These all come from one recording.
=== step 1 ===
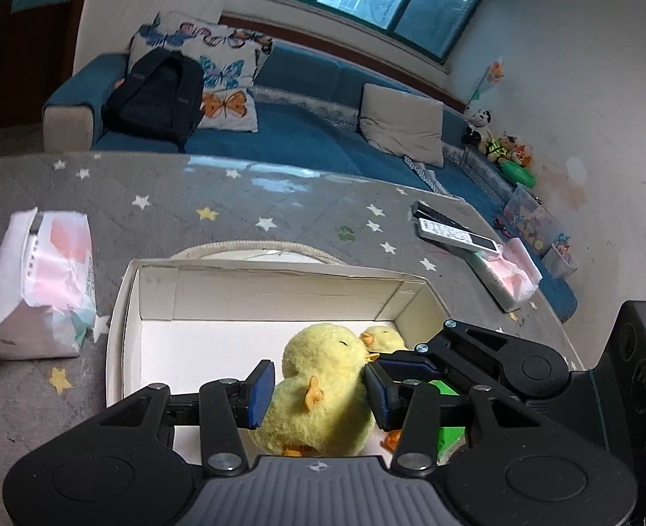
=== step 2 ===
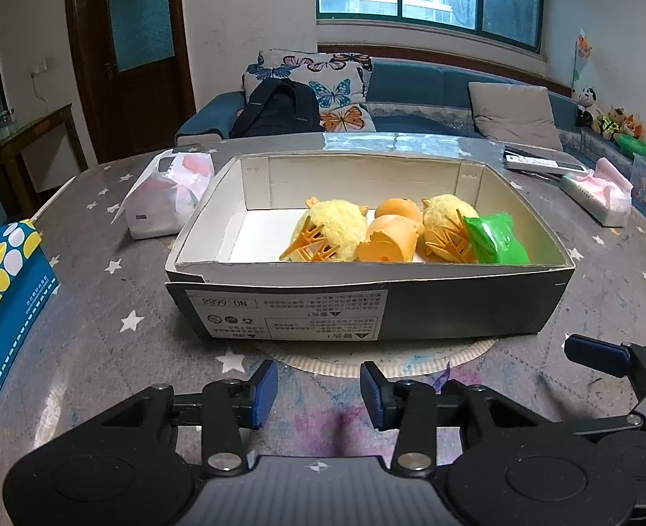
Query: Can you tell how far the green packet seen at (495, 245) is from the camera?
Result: 8.8 in.
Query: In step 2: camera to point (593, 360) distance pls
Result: 5.7 in.
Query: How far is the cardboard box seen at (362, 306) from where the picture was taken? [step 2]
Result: 7.4 in.
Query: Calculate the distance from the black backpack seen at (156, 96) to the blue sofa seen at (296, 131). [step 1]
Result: 27.5 in.
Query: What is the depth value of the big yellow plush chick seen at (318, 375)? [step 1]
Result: 5.4 in.
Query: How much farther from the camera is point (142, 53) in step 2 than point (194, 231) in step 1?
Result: 52.9 in.
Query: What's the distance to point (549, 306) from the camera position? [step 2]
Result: 7.9 in.
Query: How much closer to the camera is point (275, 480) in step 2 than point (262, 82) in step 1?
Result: 57.9 in.
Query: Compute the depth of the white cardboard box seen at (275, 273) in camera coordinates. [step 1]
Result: 10.2 in.
